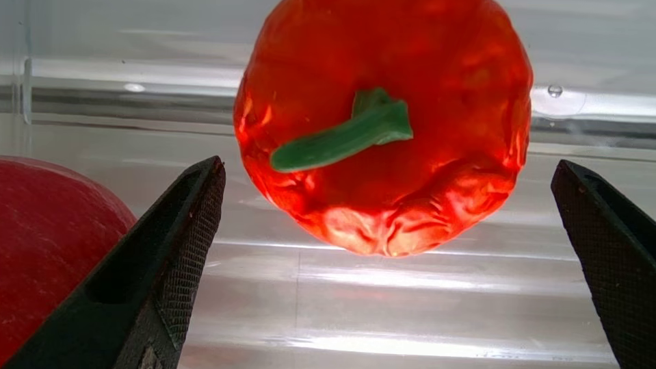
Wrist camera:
(1) Please tell me the depth of the bright red pepper at [387, 103] as seen from the camera.
Solution: Maybe 9.4 cm.
(2) If you measured straight from the bright red pepper at [387, 103] to the spot at [9, 220] with a ruler, what would you get?
Solution: About 8.3 cm, straight-line.
(3) From where this photo was taken, how far away is the spot at [249, 207]?
Solution: The depth is 17.8 cm.
(4) From where this photo was taken, how far away is the spot at [392, 140]?
Solution: That's 9.8 cm.
